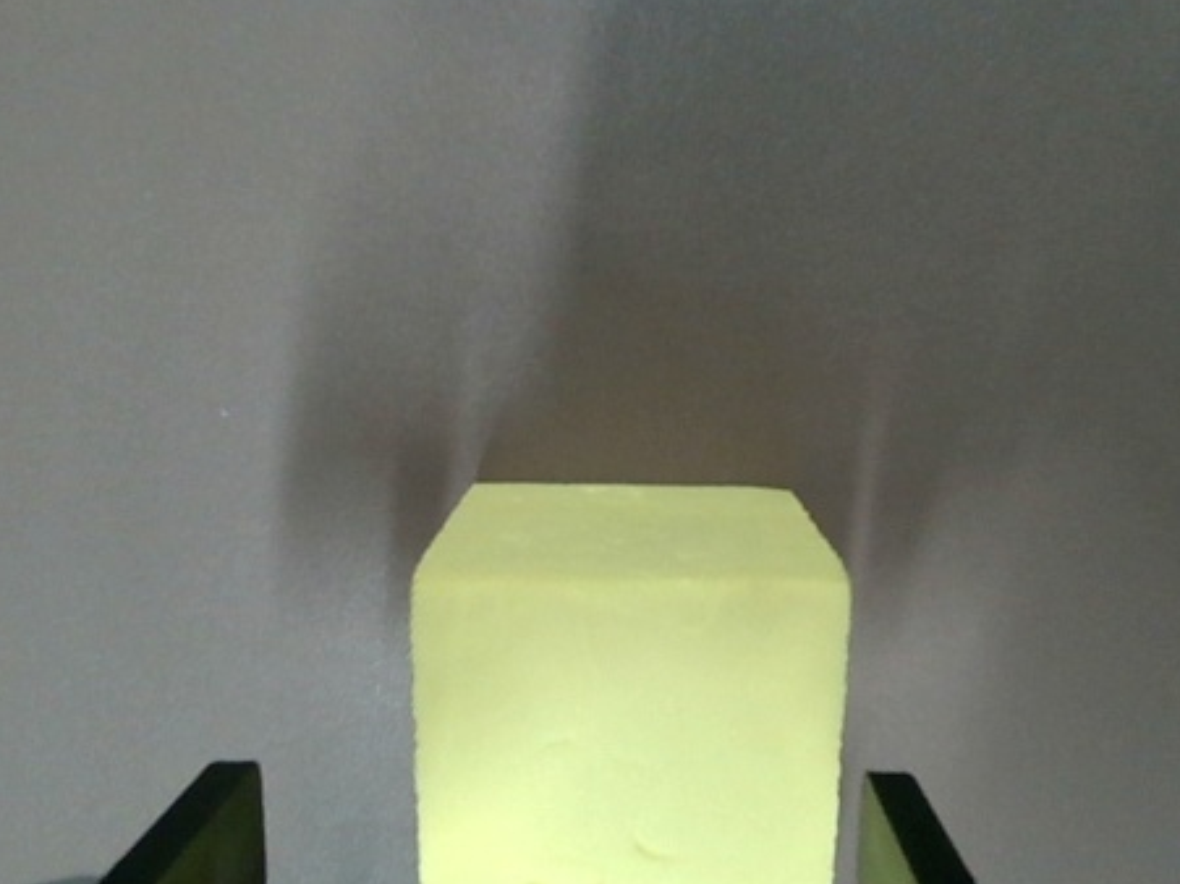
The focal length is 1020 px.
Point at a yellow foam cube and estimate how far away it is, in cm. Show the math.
Position in the image: (631, 644)
Edges: (417, 715), (841, 715)
Size in the image = 841 − 417 = 424 px
Actual size ≈ 6.2 cm
Distance = focal length × actual size ÷ size in the image = 1020 × 6.2 ÷ 424 = 14.9 cm
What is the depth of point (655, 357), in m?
0.196
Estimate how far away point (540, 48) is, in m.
0.187
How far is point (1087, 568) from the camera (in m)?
0.202
